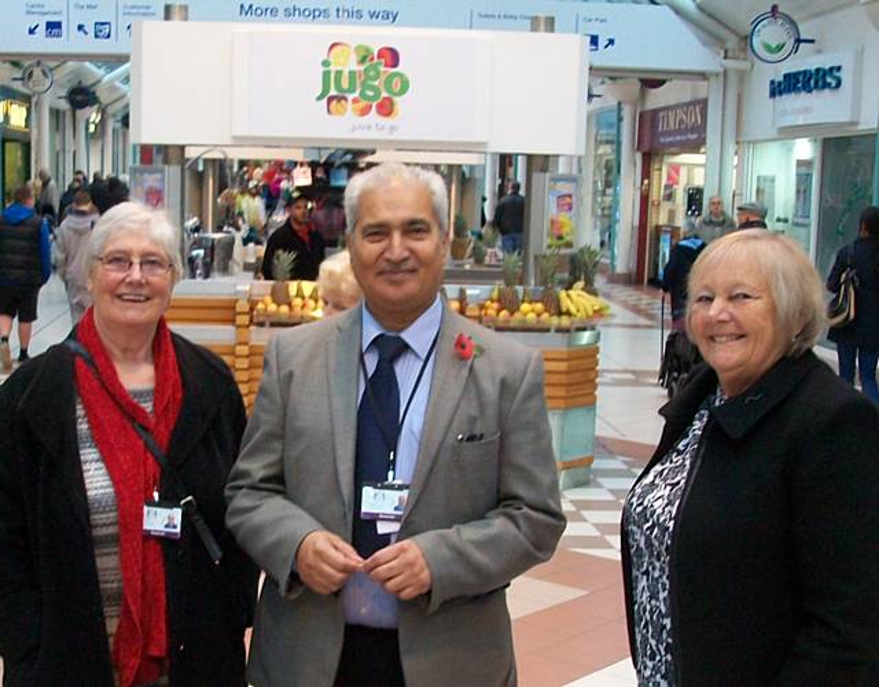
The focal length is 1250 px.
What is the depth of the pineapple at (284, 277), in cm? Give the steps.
Endpoints: (285, 251), (279, 304)
True size ≈ 31.2 cm
Size in pixels = √((285 − 279)² + (304 − 251)²) = 53 px
Depth = focal length × true size / size in pixels = 1250 × 31.2 / 53 = 735.8 cm
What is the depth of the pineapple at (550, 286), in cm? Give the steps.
Endpoints: (551, 251), (551, 314)
True size ≈ 36.9 cm
Size in pixels = 314 − 251 = 63 px
Depth = focal length × true size / size in pixels = 1250 × 36.9 / 63 = 732.1 cm
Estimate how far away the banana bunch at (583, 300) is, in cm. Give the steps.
Endpoints: (558, 304), (608, 304)
True size ≈ 28.7 cm
Size in pixels = 608 − 558 = 50 px
Depth = focal length × true size / size in pixels = 1250 × 28.7 / 50 = 717.5 cm
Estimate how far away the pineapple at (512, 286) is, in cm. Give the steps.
Endpoints: (512, 253), (509, 311)
True size ≈ 34.1 cm
Size in pixels = √((512 − 509)² + (311 − 253)²) = 58 px
Depth = focal length × true size / size in pixels = 1250 × 34.1 / 58 = 734.9 cm
